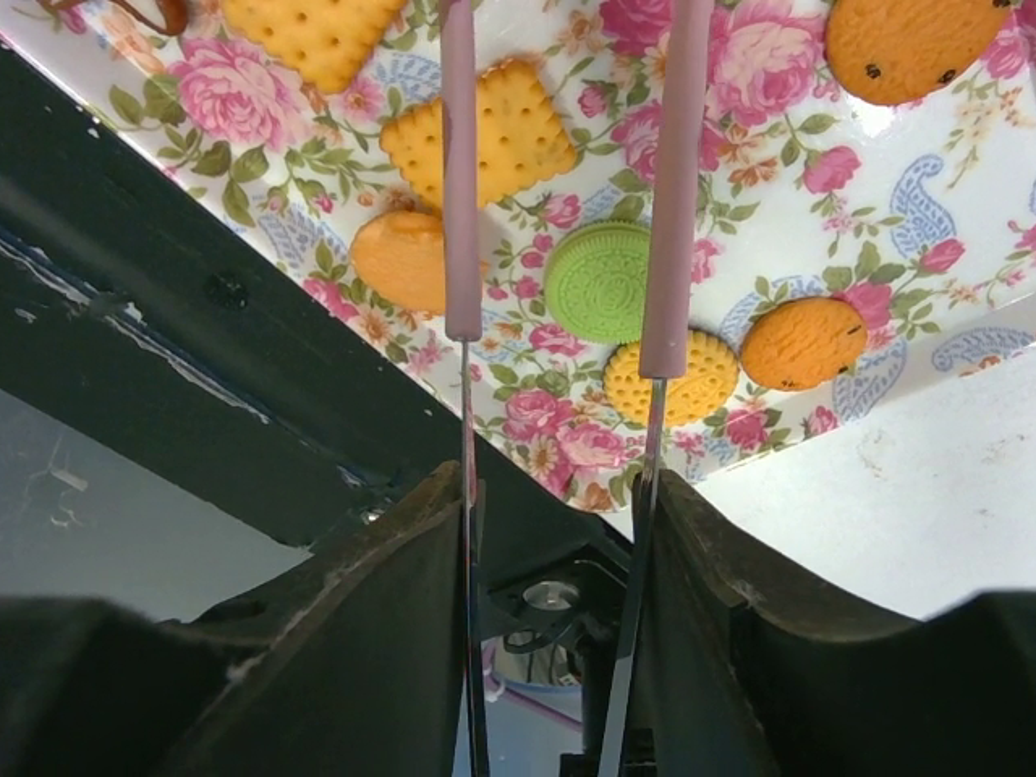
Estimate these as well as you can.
[request] i need the depth for the tray
[reply] 21.4 cm
[request] So how far is the green round at x=601, y=258 from the tray at x=929, y=209?
[reply] 10.2 cm
[request] What's the orange round cookie at x=805, y=340's width?
[reply] 4.2 cm
